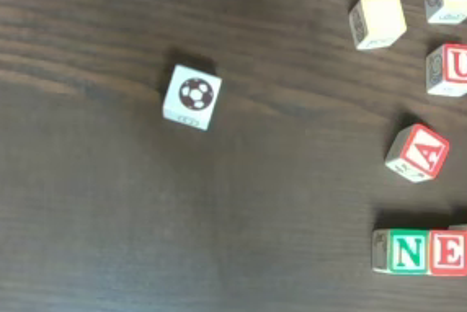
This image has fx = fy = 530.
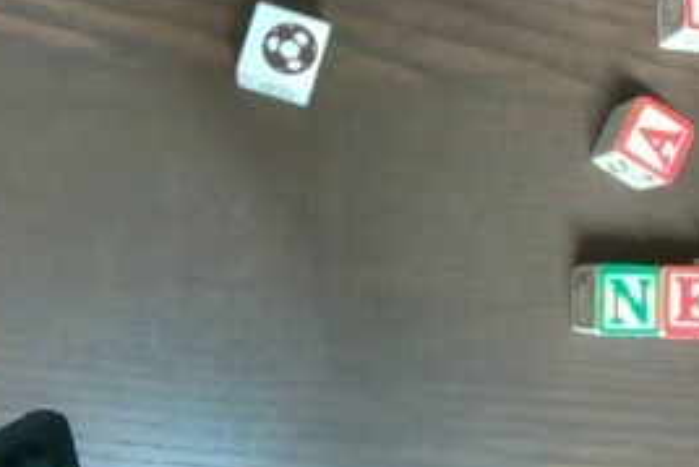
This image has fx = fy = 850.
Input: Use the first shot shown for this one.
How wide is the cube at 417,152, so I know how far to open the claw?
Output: 39 millimetres
